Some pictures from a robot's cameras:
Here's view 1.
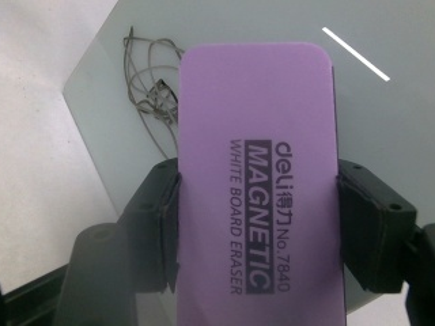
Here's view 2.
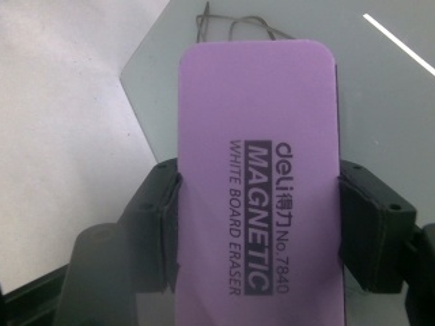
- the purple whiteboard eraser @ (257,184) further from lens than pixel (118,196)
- Nope.
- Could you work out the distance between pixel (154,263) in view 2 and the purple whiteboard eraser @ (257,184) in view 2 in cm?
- It's about 3.4 centimetres.
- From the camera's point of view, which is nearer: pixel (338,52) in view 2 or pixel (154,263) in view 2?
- I'd say pixel (154,263) in view 2.
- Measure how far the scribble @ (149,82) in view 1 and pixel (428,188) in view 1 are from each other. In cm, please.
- It's about 14.4 centimetres.
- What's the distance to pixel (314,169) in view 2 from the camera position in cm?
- Estimated at 8.2 centimetres.
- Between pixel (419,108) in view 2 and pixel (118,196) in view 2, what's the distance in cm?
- About 13.2 centimetres.
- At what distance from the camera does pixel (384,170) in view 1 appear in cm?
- 10.2 centimetres from the camera.
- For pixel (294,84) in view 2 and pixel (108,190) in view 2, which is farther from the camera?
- It would be pixel (108,190) in view 2.
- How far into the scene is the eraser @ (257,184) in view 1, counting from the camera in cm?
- 8.5 centimetres, roughly.
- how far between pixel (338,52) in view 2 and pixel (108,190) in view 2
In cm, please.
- Estimated: 12.2 centimetres.
